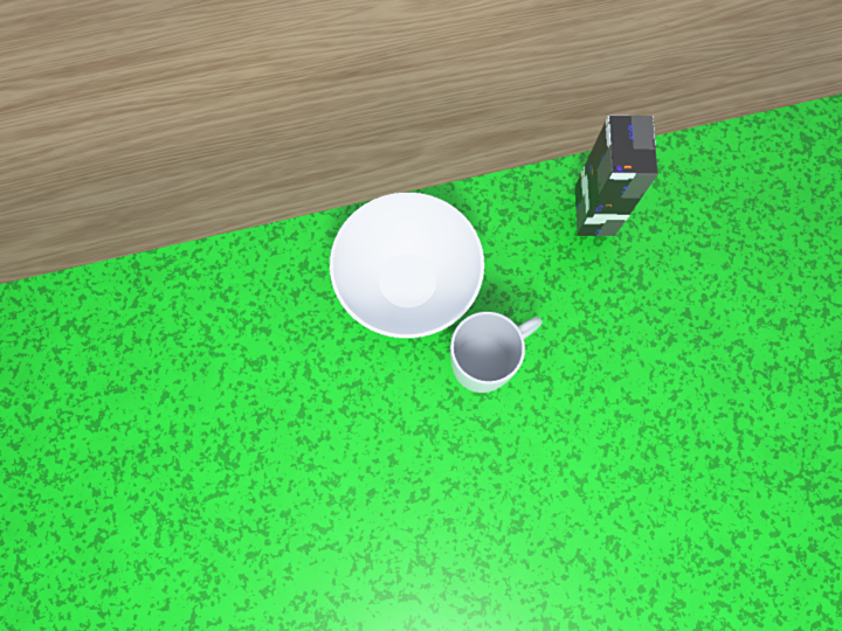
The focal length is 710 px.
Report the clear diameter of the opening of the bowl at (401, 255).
19.2 cm
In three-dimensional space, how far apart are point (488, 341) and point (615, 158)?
29.4 cm
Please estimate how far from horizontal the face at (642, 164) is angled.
0 degrees
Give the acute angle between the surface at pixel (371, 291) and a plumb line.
46 degrees
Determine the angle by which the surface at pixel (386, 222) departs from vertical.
39 degrees
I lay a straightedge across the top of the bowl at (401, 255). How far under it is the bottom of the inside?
7.1 cm
